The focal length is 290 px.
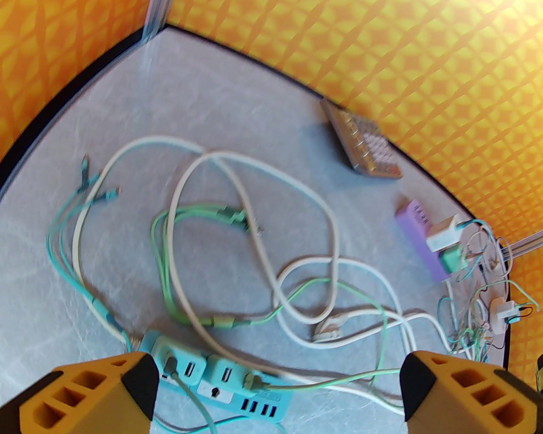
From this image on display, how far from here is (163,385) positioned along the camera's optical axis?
0.731ft

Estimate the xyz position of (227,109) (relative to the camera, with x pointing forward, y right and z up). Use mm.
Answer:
(396, -67, 177)

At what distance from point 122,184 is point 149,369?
264mm

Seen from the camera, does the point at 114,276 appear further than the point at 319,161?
No

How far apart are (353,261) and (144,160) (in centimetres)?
30.4

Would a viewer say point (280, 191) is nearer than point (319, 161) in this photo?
Yes

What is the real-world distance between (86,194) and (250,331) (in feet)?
0.80

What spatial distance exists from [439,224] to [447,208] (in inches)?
7.46

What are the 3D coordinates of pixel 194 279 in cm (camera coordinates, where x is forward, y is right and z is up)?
(29.2, -8.3, -5.5)

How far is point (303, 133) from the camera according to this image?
1.454 feet

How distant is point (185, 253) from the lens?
0.980 ft

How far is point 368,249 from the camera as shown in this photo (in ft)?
1.35

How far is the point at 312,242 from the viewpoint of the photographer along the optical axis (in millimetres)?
373

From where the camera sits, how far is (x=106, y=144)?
0.30 m

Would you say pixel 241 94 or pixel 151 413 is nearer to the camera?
pixel 151 413

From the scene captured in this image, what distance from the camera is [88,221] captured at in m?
0.26

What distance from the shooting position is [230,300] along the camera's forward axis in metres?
0.30

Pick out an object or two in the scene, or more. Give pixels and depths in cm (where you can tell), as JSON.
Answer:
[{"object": "thin green cable", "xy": [164, 261]}, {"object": "teal power strip", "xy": [262, 405], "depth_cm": 24.3}, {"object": "teal adapter", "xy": [454, 258], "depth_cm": 41.3}, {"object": "grey table", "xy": [203, 97], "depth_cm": 38.7}, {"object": "calculator", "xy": [365, 145], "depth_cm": 46.7}, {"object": "white adapter", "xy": [444, 239], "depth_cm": 41.3}]
